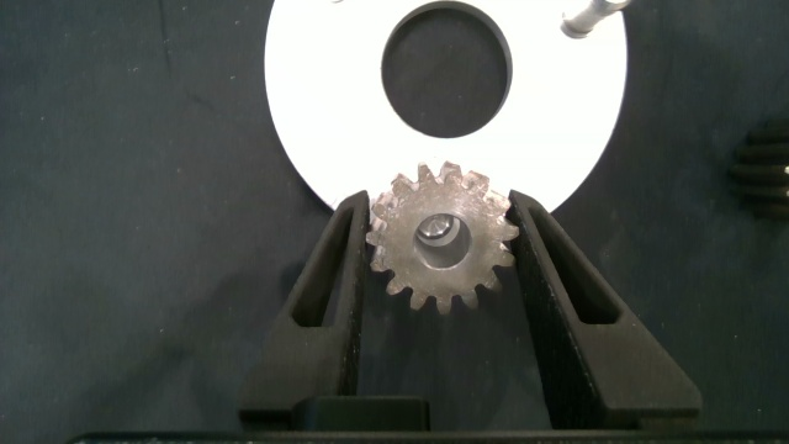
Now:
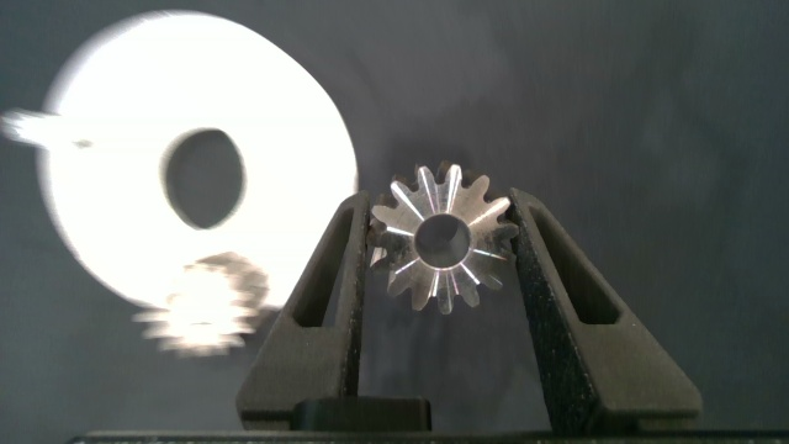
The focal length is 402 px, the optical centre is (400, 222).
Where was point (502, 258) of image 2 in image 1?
on the gripper
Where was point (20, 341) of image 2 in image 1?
[148, 217]
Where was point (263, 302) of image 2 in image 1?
hidden
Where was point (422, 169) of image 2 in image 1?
moved
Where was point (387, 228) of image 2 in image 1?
moved
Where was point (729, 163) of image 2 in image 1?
out of view
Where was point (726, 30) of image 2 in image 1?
out of view
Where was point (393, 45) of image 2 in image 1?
out of view
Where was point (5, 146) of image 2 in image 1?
out of view
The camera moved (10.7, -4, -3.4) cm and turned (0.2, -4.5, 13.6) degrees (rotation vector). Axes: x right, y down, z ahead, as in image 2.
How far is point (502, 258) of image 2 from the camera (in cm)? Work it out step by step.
Match in image 1: it moves with the camera, so can't triangulate
Estimated depth ~ 10.8 cm
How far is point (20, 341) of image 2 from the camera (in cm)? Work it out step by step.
Match in image 1: (148, 217)
Lens distortion: small
Without the rotation = (148, 217) rotated by (-0.2, 4.5, -13.6) degrees = (195, 272)
Shift in x = 195 - 20 = 175 px
Pixels from centre = 195 - 400 = -205 px
Depth = (focal length * move right - pixels from centre * move ahead) / shift = (402 * 10.7 - (-205) * (-3.4)) / 175 = (4301.4 - 697) / 175 = 3604.4 / 175 = 20.6 cm
